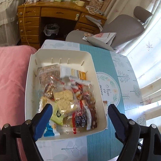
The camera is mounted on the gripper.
quick q: the grey chair at (123, 28) under 2 m from the cam?
yes
what is distance between the grey chair at (123, 28) and the white plastic bin at (30, 85)
[metres]
0.87
Straight-line distance, the surface at (85, 55) to the surface at (141, 103) (metres)?
0.50
In this picture, how far from the camera is the white plastic bin at (30, 85) (metres)?
0.25
From this vantage point, how far off is the surface at (85, 55) (metres)?
0.37
